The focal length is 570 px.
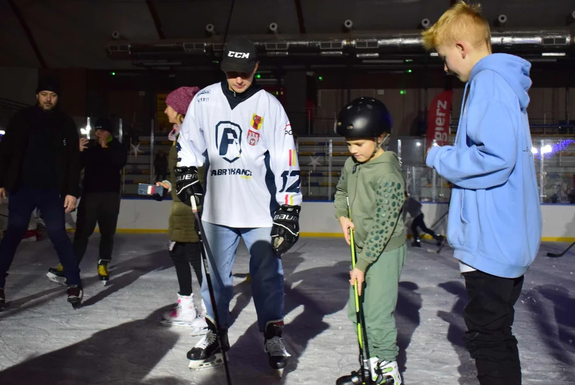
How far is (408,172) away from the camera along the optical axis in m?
11.6

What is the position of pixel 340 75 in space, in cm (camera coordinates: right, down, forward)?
(174, -382, 1866)

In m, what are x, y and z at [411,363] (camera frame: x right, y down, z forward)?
(0.61, 0.85, 2.84)

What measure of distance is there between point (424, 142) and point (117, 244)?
30.6 feet

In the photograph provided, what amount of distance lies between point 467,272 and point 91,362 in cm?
189

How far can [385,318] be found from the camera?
94.7 inches

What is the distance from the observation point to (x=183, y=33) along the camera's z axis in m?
16.3

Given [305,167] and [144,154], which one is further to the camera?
[144,154]

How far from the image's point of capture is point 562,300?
15.3ft

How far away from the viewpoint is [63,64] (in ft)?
59.7

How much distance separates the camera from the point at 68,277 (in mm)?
3964

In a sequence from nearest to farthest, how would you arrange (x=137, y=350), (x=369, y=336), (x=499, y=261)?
1. (x=499, y=261)
2. (x=369, y=336)
3. (x=137, y=350)

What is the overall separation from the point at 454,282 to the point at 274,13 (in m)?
11.8

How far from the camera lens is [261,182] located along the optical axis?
2773 mm

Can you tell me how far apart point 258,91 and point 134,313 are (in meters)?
1.92

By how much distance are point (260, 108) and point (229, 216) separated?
1.75 feet

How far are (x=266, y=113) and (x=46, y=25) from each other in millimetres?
16087

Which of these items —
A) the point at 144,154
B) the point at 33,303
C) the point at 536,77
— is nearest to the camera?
the point at 33,303

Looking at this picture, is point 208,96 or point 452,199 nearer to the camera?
point 452,199

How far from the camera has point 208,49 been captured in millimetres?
15530

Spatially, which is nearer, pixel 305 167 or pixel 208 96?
pixel 208 96

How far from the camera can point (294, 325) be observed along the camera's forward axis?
3.60m

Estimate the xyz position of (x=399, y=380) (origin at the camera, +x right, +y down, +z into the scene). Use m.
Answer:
(0.46, 0.78, 2.37)
